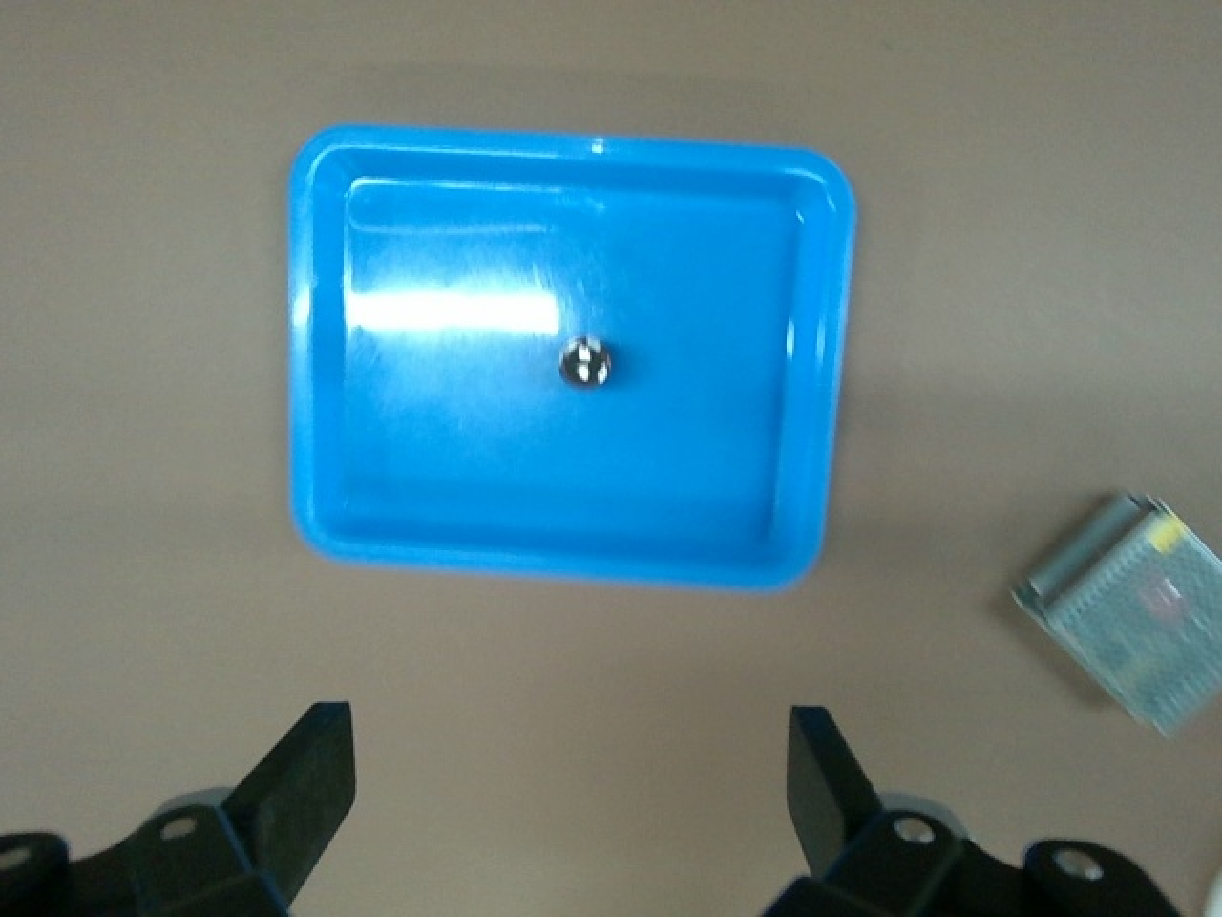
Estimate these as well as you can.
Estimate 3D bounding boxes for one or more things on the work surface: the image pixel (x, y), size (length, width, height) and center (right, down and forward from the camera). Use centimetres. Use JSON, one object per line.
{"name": "blue plastic tray", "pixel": [602, 358], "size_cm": [33.3, 26.2, 2.9], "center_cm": [-2.9, -5.8, 46.2]}

